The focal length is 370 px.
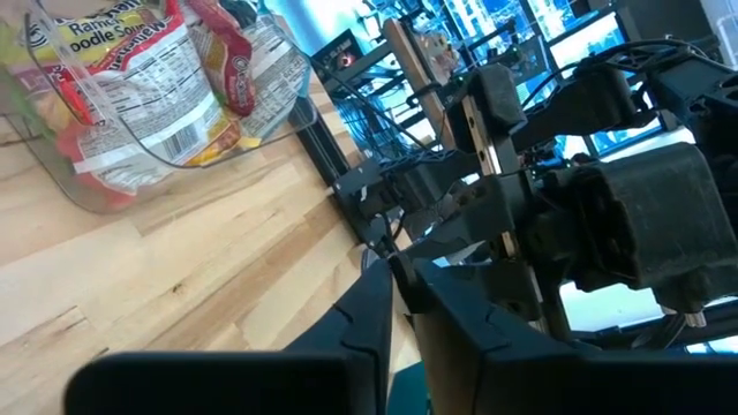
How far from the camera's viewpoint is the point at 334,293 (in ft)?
1.682

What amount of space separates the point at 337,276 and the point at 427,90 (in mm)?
1467

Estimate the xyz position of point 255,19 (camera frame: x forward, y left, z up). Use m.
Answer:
(0.410, 0.128, 0.213)

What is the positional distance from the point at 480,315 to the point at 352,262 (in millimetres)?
518

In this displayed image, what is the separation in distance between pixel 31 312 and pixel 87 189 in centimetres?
9.3

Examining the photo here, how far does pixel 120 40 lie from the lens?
0.907ft

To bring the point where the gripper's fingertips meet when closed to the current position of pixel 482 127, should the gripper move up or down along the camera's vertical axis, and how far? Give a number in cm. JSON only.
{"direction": "up", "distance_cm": 6.4}

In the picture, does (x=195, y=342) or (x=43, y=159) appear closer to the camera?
(x=43, y=159)

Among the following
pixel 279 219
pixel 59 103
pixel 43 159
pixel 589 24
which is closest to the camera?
pixel 59 103

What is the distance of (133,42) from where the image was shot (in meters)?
0.264

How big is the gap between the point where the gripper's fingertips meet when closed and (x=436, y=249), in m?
0.079

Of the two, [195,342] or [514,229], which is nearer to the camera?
[514,229]

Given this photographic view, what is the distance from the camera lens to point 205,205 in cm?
39.1

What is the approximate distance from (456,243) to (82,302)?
0.869 feet

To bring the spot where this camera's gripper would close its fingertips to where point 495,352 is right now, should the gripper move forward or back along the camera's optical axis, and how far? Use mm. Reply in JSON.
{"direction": "back", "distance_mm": 52}

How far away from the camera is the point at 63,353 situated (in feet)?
0.798

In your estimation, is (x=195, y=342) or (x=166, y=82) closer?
(x=166, y=82)

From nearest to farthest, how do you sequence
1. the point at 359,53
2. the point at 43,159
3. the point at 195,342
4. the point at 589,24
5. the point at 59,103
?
the point at 59,103 → the point at 43,159 → the point at 195,342 → the point at 359,53 → the point at 589,24

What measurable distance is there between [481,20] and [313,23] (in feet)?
6.269

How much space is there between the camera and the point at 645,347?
1.731 feet

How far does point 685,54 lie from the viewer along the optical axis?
32.0 centimetres

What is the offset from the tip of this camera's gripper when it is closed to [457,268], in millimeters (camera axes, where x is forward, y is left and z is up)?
(75, -32, -9)

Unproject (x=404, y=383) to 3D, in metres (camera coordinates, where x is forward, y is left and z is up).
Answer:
(0.526, -0.047, -0.243)

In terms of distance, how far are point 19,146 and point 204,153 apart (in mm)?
126

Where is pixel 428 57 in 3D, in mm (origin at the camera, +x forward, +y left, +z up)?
(2047, -314, 848)

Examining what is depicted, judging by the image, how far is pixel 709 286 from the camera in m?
0.129

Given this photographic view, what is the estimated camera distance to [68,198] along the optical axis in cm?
28.3
